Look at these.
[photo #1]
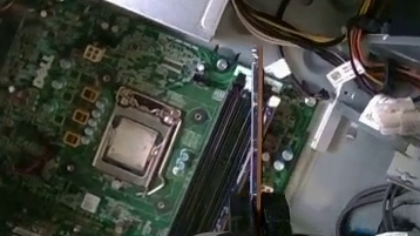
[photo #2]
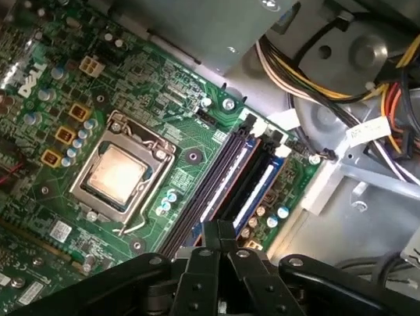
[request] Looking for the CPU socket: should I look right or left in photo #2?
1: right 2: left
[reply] 2: left
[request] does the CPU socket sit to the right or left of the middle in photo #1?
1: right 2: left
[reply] 2: left
